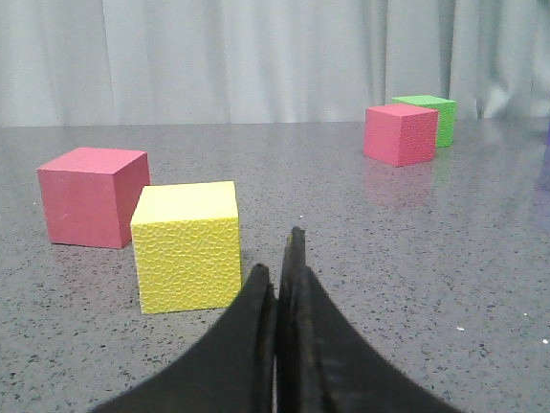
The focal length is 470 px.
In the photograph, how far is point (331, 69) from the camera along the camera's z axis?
0.753 m

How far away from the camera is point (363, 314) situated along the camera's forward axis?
279mm

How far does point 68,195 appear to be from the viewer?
35.4cm

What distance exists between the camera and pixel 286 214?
0.420m

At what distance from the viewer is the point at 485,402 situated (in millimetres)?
217

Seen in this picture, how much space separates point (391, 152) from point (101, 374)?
0.407 m

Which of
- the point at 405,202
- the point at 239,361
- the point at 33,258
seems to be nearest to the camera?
the point at 239,361

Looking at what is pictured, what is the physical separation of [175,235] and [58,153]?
1.399 feet

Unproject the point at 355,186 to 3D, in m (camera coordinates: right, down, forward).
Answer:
(0.084, -0.021, 0.486)

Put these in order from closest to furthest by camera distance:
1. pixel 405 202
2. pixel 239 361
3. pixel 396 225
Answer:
pixel 239 361 → pixel 396 225 → pixel 405 202

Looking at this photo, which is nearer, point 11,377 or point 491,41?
point 11,377

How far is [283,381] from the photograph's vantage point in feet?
0.317

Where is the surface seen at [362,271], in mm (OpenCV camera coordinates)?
(60, 45, 326)

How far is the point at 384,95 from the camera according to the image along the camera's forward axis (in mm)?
778

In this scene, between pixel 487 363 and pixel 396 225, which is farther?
pixel 396 225

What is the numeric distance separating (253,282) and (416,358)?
16.3 cm

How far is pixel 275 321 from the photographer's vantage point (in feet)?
0.371

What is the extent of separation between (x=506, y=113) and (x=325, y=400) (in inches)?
33.29

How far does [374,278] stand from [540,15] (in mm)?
676

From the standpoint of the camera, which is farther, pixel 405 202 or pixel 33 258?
pixel 405 202

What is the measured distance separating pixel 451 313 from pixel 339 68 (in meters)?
0.553

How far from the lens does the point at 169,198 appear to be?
0.293 meters

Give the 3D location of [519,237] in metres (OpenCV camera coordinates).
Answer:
(0.195, 0.024, 0.372)
